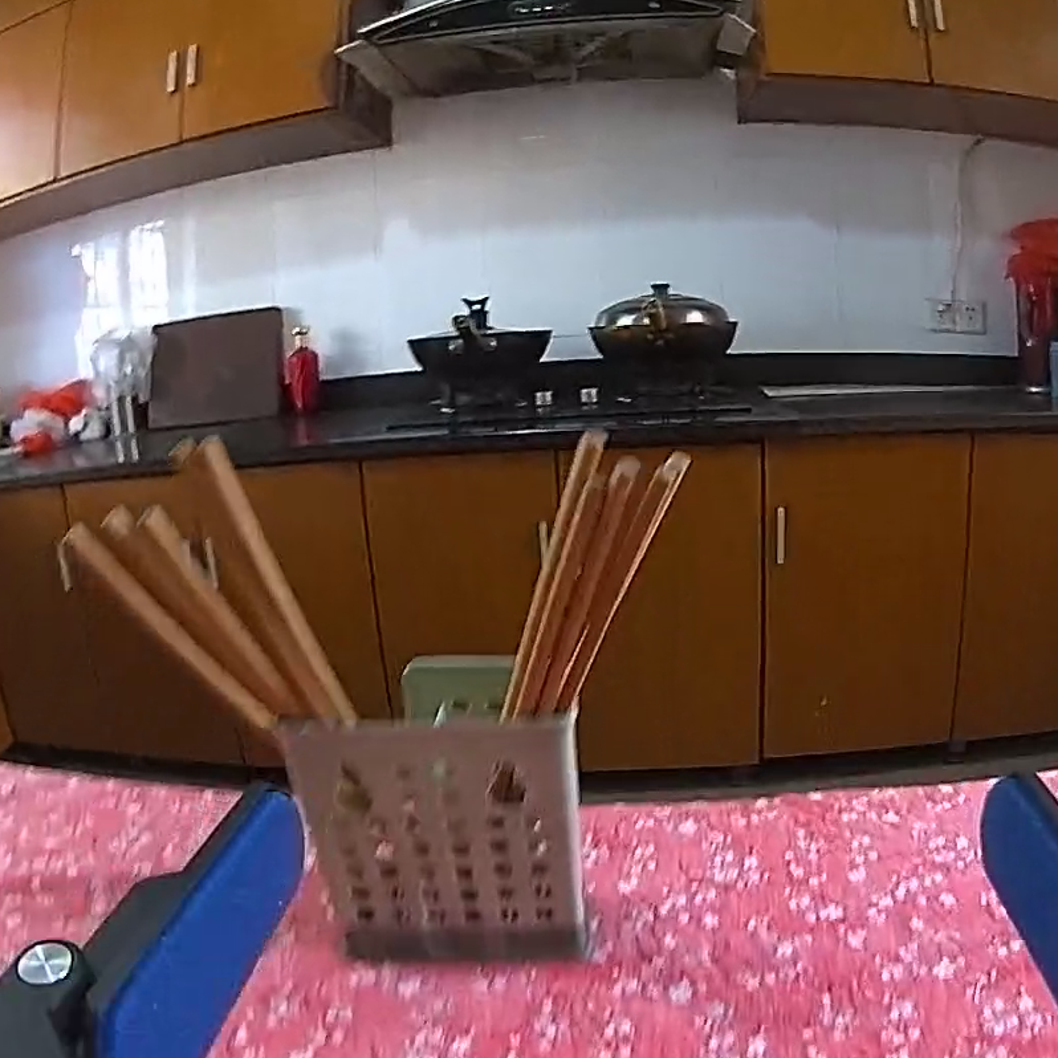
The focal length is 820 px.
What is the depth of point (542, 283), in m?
1.970
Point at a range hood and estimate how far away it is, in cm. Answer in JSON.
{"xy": [553, 8], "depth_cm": 140.0}
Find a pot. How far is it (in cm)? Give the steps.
Location: (663, 325)
Opposite edges: (594, 323), (736, 323)
Apparent span = 736 - 594 = 142 px
True span ≈ 29.7 cm
Depth = focal length × true span / apparent span = 820 × 29.7 / 142 = 171.5 cm
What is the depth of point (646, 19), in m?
1.432
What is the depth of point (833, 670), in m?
1.614
